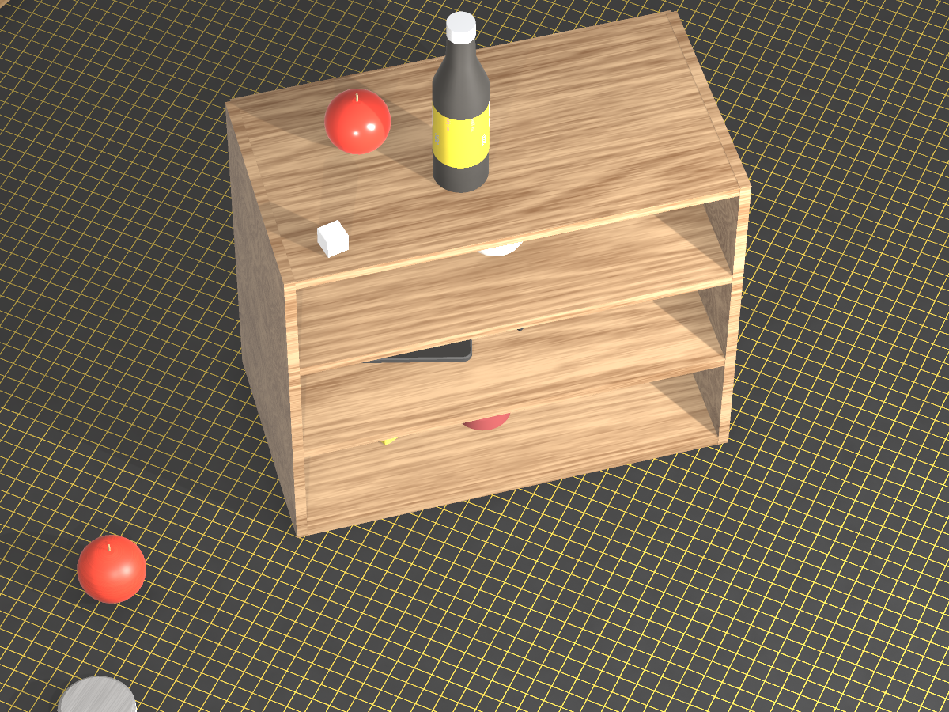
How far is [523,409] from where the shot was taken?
14.344 ft

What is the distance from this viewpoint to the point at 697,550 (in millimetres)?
4434

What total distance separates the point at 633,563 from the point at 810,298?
0.444 meters

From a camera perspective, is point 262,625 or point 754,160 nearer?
point 262,625

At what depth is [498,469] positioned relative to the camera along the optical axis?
14.723 ft

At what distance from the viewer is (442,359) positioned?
14.414 feet

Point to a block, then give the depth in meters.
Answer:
(333, 238), 4.097 meters

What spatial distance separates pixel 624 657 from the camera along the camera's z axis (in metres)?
4.342

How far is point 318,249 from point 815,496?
715 mm

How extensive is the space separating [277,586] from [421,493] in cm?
20.1

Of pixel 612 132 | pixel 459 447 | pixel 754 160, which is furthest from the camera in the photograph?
pixel 754 160

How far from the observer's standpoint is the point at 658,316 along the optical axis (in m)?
4.442

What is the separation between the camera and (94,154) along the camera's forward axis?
480.0 cm

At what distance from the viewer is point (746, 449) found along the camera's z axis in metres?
4.522

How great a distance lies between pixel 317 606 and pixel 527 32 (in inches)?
35.84

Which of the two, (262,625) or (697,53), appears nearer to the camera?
(262,625)

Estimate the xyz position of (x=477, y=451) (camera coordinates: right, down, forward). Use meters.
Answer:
(0.003, 0.109, 4.504)

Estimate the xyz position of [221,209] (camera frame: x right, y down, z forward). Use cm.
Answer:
(-30.6, -17.7, 474.6)
